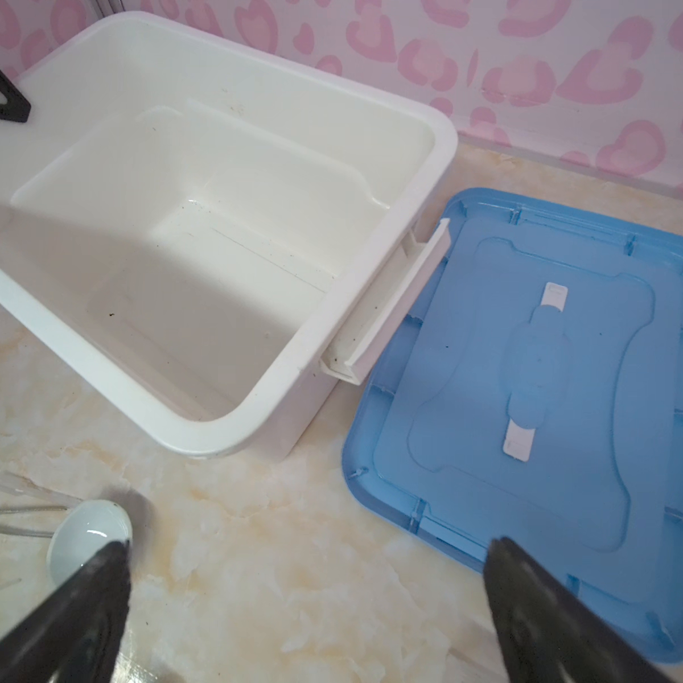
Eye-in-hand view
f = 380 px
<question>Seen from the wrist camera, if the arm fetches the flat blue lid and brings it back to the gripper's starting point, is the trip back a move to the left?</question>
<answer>yes</answer>
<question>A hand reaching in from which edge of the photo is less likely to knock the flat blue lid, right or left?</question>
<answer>left</answer>
